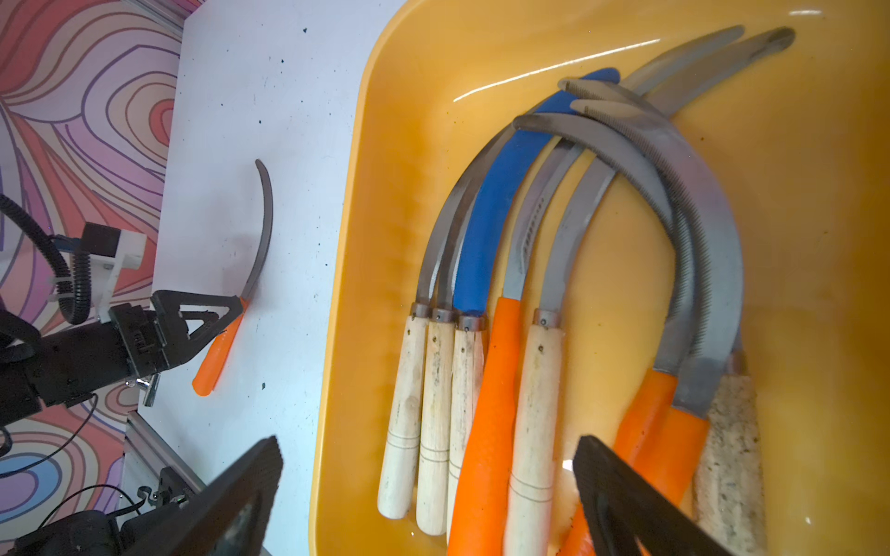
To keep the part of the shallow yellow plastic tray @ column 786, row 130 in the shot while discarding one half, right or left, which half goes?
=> left
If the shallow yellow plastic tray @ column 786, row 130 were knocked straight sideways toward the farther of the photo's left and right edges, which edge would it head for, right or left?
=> left
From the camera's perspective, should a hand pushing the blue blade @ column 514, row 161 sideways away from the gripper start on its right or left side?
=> left
